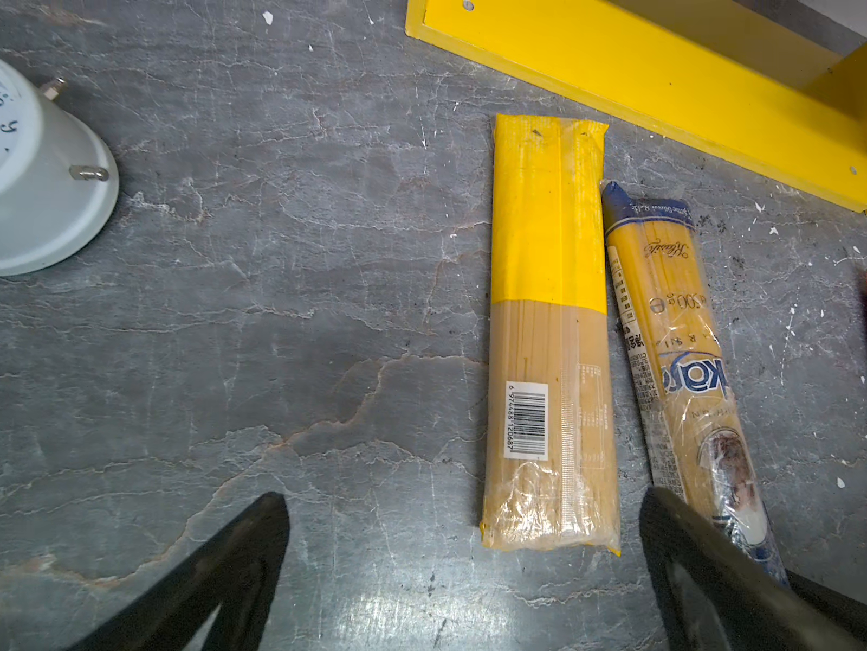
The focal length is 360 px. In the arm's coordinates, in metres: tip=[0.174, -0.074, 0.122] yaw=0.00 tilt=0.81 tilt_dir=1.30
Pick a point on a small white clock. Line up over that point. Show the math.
Small white clock: pixel (50, 209)
Going straight down, the gripper lands at: (407, 474)
Gap right in the picture ~ -0.170 m
Gap up in the picture ~ 0.113 m
Picture right, in the arm's axes = (cos(yaw), sin(yaw)) = (cos(0.00), sin(0.00)) = (1.000, 0.000)
Picture up, in the arm's axes = (-sin(yaw), cos(yaw)) = (0.000, 1.000)
Move = gap right * picture right + gap up * picture up = -0.170 * (1.000, 0.000) + 0.113 * (0.000, 1.000) = (-0.170, 0.113) m
Target = tip + move = (0.174, -0.074) + (-0.170, 0.113) = (0.004, 0.039) m
Length of the move = sqrt((-0.170)**2 + 0.113**2) = 0.204 m
Lined up before the move (within 0.02 m)? 0.204 >= 0.02, so no
